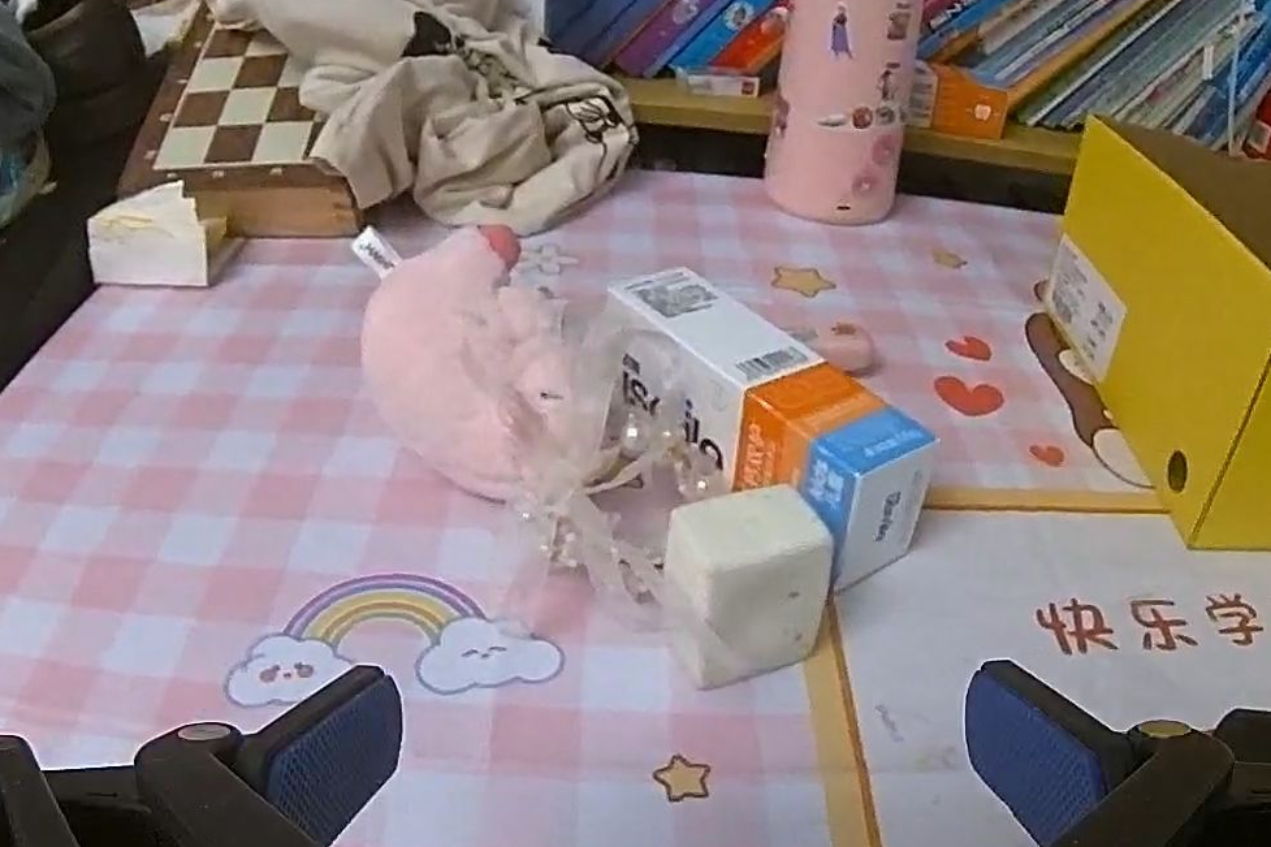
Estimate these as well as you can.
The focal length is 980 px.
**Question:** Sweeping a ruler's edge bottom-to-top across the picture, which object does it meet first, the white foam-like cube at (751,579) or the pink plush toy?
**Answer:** the white foam-like cube

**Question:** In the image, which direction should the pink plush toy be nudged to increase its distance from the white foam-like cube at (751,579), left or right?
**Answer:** left

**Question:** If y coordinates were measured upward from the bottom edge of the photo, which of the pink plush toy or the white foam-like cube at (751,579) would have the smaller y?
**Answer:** the white foam-like cube

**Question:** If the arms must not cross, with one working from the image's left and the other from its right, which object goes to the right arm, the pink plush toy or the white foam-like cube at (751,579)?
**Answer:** the white foam-like cube

